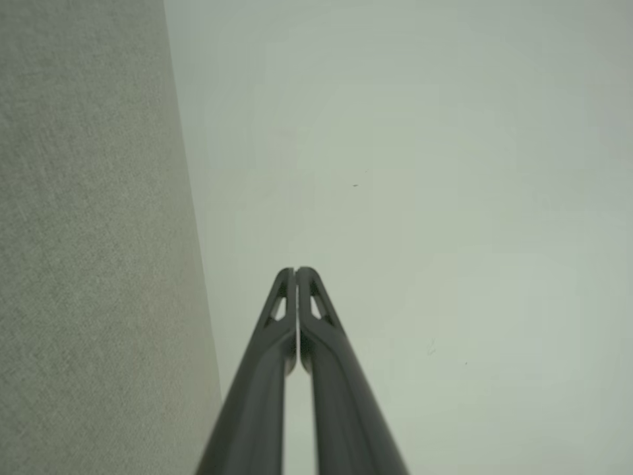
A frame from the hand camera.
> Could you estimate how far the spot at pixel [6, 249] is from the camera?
11.9 cm
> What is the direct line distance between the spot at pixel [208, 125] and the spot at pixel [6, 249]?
44.4 cm
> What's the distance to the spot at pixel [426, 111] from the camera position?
48.3 cm
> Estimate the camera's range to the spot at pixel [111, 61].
18.1 cm
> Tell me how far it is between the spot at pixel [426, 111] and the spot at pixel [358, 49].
13.2 cm
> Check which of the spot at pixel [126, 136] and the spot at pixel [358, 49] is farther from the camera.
the spot at pixel [358, 49]
